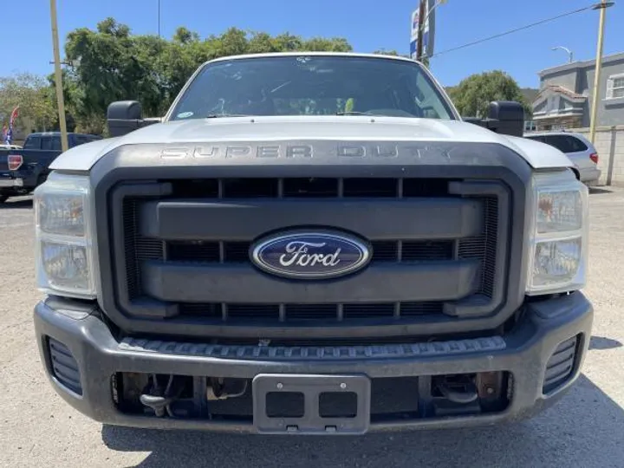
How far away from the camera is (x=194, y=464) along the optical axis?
2.46 meters

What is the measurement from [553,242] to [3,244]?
27.5 feet

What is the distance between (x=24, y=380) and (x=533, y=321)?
312 centimetres

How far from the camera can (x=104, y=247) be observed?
1882mm

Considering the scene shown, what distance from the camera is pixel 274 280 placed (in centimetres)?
185

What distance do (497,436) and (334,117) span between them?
6.30 feet

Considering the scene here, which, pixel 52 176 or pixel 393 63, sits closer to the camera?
pixel 52 176

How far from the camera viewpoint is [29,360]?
3.64 metres

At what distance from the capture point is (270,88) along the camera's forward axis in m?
3.41

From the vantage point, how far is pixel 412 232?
1.85m

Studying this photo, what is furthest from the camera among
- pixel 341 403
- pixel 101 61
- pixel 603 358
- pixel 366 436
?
pixel 101 61

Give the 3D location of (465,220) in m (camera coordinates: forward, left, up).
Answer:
(1.88, -0.56, 0.05)

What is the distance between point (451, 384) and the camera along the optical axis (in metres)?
1.98

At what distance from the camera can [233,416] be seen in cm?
192

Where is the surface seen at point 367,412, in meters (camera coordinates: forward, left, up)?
(1.81, -0.20, -0.63)

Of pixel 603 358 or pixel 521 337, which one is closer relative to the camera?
pixel 521 337

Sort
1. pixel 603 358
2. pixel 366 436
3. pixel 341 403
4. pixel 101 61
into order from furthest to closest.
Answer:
pixel 101 61 → pixel 603 358 → pixel 366 436 → pixel 341 403

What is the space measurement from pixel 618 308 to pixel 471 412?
3.66m

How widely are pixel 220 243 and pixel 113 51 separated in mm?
27479

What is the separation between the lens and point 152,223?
6.16ft

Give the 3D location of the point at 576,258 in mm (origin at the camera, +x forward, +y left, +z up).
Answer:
(2055, -1059, -99)

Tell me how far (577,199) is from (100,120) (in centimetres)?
3444
